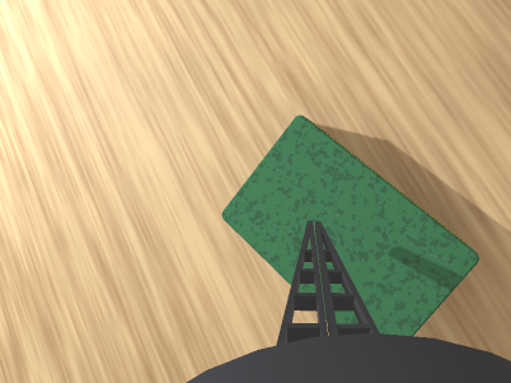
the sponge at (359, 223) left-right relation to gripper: Right
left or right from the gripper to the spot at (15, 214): Left
